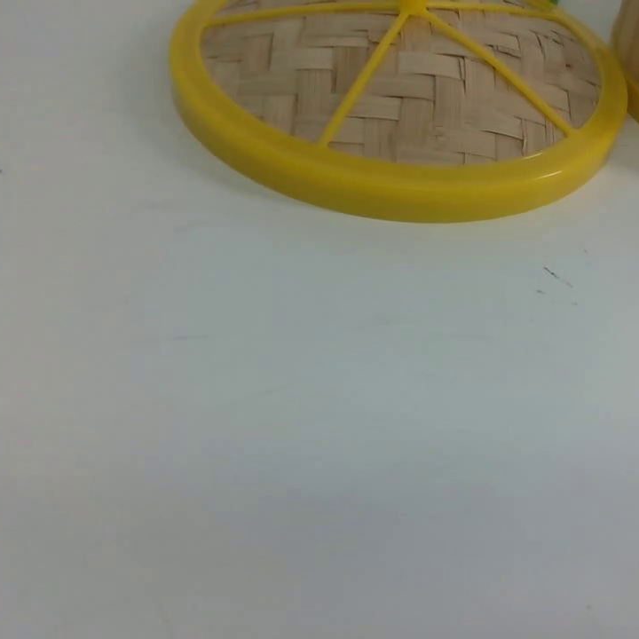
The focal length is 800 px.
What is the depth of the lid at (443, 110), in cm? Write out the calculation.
Real size ≈ 20.3 cm
Edges: (177, 110), (626, 110)
Apparent size = 626 - 177 = 449 px
Depth = focal length × real size / apparent size = 800 × 20.3 / 449 = 36.2 cm
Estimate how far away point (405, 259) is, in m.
0.308
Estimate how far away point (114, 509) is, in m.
0.218
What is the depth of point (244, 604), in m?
0.204
